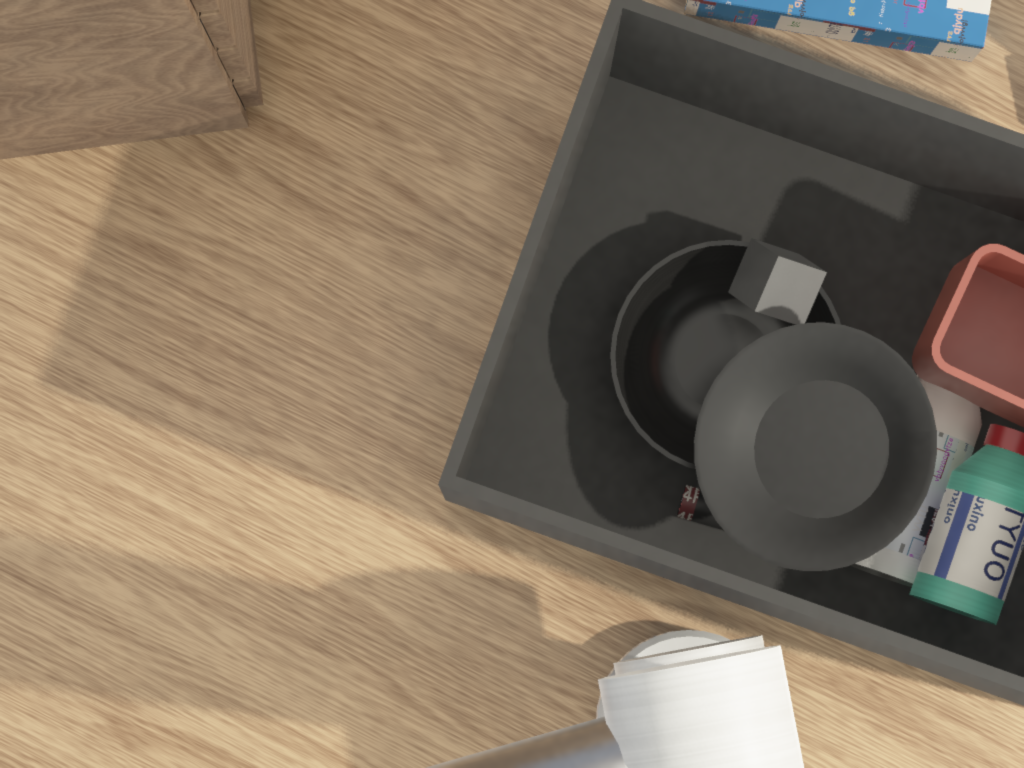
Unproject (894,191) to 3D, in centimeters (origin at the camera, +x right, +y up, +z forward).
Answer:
(24.5, 12.3, 194.4)

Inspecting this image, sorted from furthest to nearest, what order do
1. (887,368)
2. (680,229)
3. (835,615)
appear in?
(680,229), (887,368), (835,615)

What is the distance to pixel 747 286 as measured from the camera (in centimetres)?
187.2

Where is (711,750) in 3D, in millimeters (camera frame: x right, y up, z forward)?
(92, -169, 1394)

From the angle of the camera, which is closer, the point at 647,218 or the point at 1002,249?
the point at 1002,249

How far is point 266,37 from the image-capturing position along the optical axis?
195.4cm

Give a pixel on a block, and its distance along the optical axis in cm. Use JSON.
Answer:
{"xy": [777, 282], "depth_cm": 185.7}

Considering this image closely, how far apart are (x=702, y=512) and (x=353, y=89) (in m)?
0.353

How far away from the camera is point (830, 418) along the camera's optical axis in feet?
6.026

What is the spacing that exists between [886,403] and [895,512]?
2.65 inches

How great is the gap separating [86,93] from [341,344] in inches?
10.42

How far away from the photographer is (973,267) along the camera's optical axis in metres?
1.810

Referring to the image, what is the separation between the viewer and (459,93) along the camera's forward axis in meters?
1.951

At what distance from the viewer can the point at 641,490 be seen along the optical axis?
1.929 metres

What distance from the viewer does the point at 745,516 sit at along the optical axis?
183.7 cm

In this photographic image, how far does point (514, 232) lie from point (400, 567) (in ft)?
0.743

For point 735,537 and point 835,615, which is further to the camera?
point 735,537

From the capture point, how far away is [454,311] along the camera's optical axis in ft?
6.366
